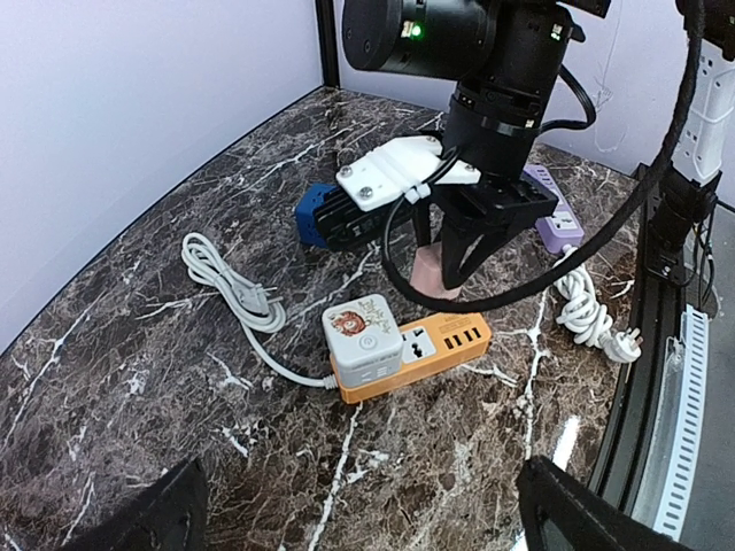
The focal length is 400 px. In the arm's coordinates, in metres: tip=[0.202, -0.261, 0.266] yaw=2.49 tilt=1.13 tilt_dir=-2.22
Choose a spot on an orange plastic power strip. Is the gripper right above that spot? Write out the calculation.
Orange plastic power strip: pixel (461, 338)
Spot straight below the gripper: (373, 536)
Gap right in the image ≈ 0.090 m
Gap up in the image ≈ 0.178 m
Image right, in the arm's axes = (cos(yaw), sin(yaw)) = (cos(2.49), sin(2.49)) = (-0.795, 0.606)
Image up, in the arm's axes = (-sin(yaw), cos(yaw)) = (-0.606, -0.795)
Move = gap right × image right + gap up × image up = 0.090 × (-0.795, 0.606) + 0.178 × (-0.606, -0.795) = (-0.179, -0.087) m
Goal = tip + move = (0.202, -0.261) + (-0.179, -0.087) = (0.023, -0.348) m
Distance to move = √((-0.179)² + (-0.087)²) = 0.199 m
Lined up (within 0.02 m)? 0.199 ≥ 0.02, so no
